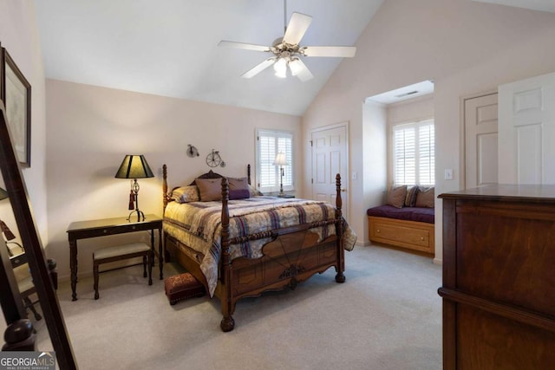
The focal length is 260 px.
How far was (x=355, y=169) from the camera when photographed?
175 inches

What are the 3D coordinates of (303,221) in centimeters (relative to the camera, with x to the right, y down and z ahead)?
(26, 38, 269)

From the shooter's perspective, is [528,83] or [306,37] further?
[306,37]

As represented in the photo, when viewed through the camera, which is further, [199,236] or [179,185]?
[179,185]

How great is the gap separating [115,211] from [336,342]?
319cm

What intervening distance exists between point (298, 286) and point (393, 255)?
1831 millimetres

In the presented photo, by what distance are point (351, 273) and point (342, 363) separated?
1607mm

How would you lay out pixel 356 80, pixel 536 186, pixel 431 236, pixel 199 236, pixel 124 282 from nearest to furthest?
pixel 536 186, pixel 199 236, pixel 124 282, pixel 431 236, pixel 356 80

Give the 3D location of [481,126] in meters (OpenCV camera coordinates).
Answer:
(2.43, -0.69, 3.09)

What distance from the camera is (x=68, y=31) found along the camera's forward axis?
2803 millimetres

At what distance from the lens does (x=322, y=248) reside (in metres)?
2.89

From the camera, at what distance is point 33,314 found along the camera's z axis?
2.00m

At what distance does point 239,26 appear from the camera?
3.35 meters

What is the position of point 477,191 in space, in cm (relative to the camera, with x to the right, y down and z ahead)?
(85, 3, 110)

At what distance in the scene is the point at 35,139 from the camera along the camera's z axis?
266 cm

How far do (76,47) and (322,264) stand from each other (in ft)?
12.2

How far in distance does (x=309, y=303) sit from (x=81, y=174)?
3.17 meters

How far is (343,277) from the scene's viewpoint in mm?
2994

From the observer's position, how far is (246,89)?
14.4 ft

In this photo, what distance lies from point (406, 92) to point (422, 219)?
76.9 inches

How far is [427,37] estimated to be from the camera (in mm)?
3459

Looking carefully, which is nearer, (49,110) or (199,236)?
(199,236)

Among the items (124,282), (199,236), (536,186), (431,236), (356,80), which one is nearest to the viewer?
(536,186)
